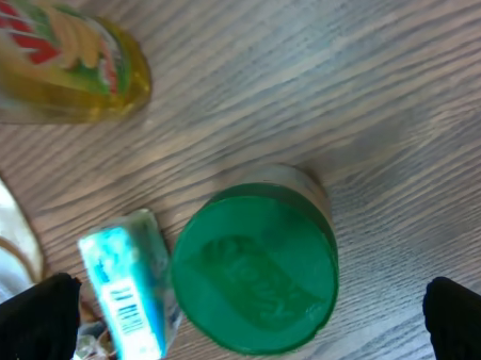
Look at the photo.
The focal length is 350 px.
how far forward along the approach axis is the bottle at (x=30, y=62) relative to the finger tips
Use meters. 0.056 m.
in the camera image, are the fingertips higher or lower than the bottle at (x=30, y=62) Lower.
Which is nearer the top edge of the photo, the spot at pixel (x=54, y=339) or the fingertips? The fingertips.
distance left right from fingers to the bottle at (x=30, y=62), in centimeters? 8.3 cm left.
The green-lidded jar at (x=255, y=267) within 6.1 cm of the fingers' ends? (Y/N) Y.
